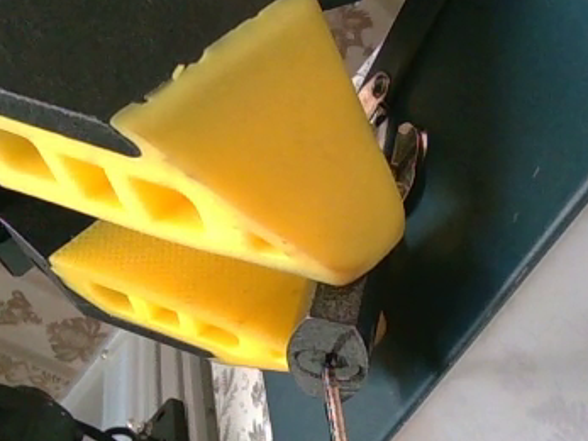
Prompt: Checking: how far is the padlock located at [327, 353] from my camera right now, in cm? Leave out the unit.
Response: 10.1

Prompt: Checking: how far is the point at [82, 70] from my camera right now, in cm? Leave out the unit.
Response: 9.2

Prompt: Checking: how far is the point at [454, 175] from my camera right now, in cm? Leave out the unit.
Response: 12.3

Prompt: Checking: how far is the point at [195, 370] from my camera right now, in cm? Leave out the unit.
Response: 51.5

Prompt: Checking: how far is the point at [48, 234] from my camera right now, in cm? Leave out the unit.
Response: 13.5

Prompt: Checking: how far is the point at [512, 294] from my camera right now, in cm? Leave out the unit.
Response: 10.5

